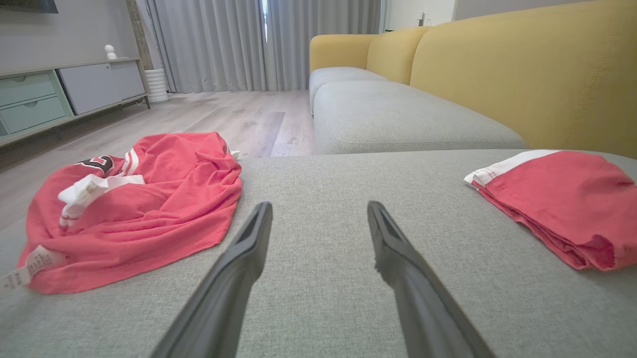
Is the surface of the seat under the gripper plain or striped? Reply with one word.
Plain
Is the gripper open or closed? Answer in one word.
Open
Based on this photo, what's the distance between the low sideboard at (x=65, y=94) and the mustard-yellow backrest at (x=522, y=65)?
2.57 meters.
Quick one: depth of the grey wall at (x=74, y=30)?
1.97 meters.
Does the low sideboard at (x=65, y=94) appear deeper in the image than the mustard-yellow backrest at (x=522, y=65)? Return a boolean.
True
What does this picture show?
A gripper is over a grey upholstered seat with a crumpled red cloth on the left and a folded red cloth on the right, in a room with a yellow-backed sofa and grey curtains.
Tell me how far into the scene point (x=222, y=54) sits, measured from the camera.
3.25 meters.
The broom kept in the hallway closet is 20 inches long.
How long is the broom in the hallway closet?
The broom is 20 inches long.
